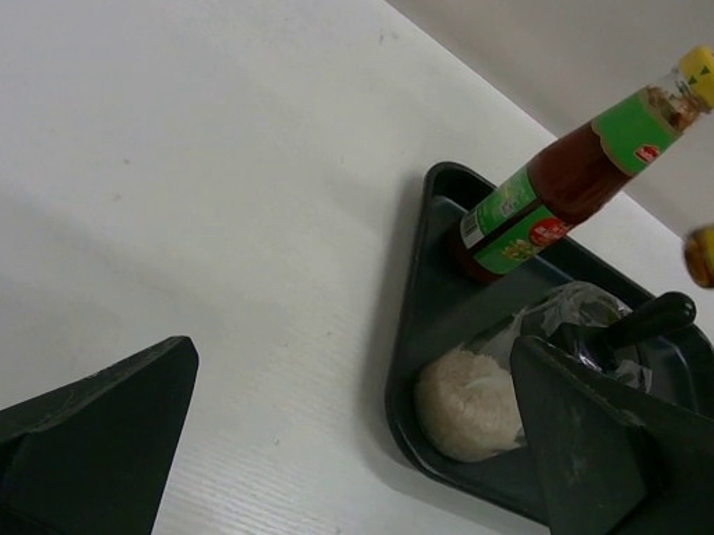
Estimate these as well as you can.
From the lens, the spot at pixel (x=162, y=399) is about 12.9 centimetres away.
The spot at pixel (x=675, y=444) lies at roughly 7.1 centimetres from the camera.
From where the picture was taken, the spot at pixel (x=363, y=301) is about 32.7 centimetres away.
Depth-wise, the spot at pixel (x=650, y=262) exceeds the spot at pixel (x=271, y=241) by 25.1 centimetres.
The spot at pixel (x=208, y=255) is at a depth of 28.6 centimetres.
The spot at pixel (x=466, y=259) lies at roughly 37.9 centimetres from the camera.
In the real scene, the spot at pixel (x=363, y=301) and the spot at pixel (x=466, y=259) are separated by 9.3 centimetres, point to point.
